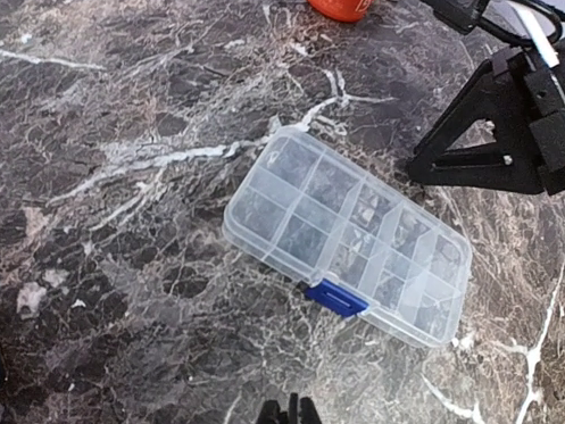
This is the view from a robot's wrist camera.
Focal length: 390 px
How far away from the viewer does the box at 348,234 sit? about 0.192 m
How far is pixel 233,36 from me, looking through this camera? about 0.240 m
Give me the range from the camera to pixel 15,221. about 0.149 m
